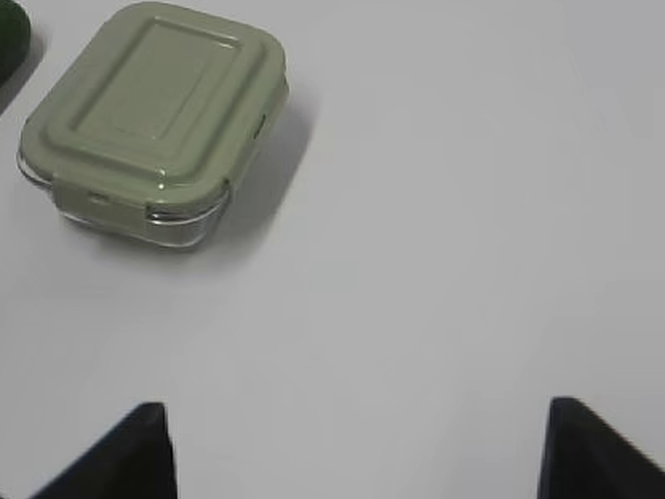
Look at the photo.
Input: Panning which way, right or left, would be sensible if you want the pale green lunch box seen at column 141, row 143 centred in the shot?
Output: left
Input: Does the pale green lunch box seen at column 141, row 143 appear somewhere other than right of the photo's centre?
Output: yes
